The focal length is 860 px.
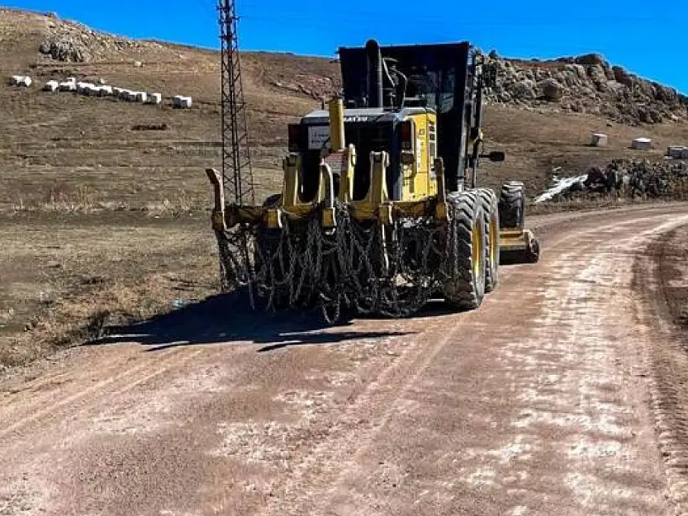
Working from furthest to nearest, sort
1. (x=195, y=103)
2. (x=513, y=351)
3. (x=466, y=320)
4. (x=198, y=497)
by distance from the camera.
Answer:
1. (x=195, y=103)
2. (x=466, y=320)
3. (x=513, y=351)
4. (x=198, y=497)

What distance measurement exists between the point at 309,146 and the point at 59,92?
5117cm

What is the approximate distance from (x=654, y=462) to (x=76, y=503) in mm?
3365

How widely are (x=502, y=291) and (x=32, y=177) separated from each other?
2514cm

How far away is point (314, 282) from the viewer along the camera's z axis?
31.6 feet

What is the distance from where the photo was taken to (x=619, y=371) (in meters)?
7.18

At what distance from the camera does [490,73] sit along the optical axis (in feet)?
42.9

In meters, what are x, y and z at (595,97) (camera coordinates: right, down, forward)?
(22.60, -14.50, 76.91)

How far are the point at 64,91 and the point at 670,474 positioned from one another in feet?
190

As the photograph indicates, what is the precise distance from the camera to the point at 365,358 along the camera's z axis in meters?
7.78

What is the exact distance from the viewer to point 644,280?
40.6 feet

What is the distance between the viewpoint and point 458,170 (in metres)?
12.6

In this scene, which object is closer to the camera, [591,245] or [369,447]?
[369,447]

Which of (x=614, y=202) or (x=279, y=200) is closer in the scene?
(x=279, y=200)

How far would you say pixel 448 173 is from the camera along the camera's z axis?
1242 centimetres

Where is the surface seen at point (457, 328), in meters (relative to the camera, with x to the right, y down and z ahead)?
(1.21, 0.74, 9.09)

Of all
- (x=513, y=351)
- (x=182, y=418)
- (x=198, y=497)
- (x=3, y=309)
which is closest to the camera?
(x=198, y=497)

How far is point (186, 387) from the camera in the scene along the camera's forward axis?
6.99 metres

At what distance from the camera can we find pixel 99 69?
69.1m

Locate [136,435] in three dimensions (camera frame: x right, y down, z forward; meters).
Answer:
(-1.39, 1.19, 5.83)

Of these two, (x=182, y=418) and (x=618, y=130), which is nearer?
(x=182, y=418)

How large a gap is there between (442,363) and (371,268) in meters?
2.05

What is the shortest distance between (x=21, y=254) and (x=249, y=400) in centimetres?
1188
